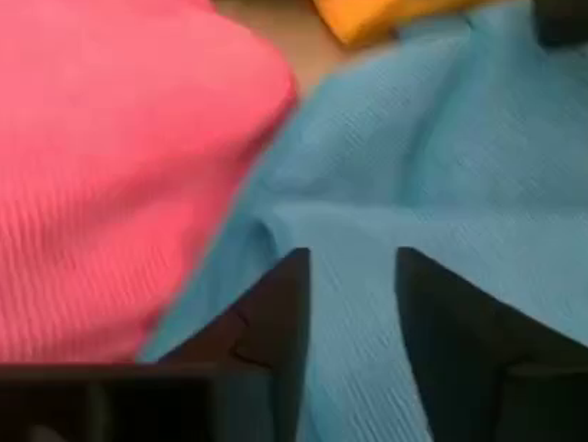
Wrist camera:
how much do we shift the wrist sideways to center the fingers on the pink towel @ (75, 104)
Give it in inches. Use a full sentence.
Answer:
The left-right offset of the pink towel @ (75, 104) with respect to the end effector is 2.9 in to the left.
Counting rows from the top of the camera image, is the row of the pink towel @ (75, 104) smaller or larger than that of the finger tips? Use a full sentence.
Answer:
The row number is smaller for the pink towel @ (75, 104).
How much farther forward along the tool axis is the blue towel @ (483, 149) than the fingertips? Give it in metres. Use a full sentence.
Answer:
To be level with the blue towel @ (483, 149), the gripper must still advance 0.064 m.
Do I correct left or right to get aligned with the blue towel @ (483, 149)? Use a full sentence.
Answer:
For alignment with the blue towel @ (483, 149), the direction of travel is right.
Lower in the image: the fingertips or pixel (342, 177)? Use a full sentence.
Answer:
The fingertips are lower in the image.
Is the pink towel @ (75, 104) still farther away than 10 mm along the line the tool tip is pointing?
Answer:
Yes
